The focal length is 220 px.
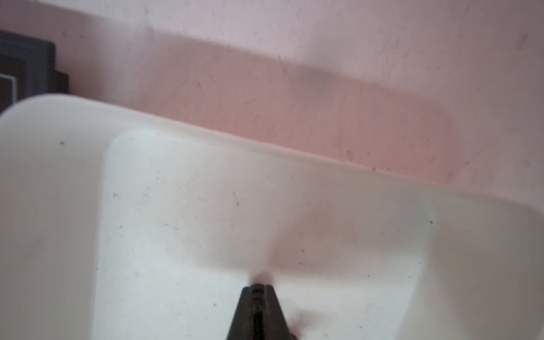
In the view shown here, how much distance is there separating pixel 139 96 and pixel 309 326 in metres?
0.140

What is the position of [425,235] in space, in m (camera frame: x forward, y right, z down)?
(0.115, 0.077, 0.031)

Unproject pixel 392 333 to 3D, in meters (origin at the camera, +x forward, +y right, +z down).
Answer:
(0.124, 0.067, 0.085)

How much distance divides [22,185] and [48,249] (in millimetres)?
29

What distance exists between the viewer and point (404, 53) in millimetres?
101

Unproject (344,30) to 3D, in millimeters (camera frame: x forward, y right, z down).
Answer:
(97, 31, -56)

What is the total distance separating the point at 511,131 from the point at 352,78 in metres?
0.079

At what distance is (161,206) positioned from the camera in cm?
10.2

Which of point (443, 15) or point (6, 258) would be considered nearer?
point (6, 258)

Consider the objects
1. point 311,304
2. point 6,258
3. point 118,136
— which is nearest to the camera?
point 6,258

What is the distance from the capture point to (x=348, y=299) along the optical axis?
118mm

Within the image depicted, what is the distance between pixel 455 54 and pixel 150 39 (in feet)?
0.439

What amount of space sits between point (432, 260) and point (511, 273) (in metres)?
0.030

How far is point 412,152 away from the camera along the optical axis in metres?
0.109

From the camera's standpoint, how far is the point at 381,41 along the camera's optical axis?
0.099 meters

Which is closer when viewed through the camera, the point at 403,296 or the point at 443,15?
the point at 443,15

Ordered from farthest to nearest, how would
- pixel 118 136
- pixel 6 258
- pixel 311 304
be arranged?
pixel 311 304
pixel 118 136
pixel 6 258

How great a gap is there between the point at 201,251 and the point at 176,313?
0.037 m

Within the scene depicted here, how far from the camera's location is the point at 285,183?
104 mm

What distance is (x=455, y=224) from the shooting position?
108 mm

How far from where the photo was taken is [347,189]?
0.107 meters

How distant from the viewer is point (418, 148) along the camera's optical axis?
0.356 feet
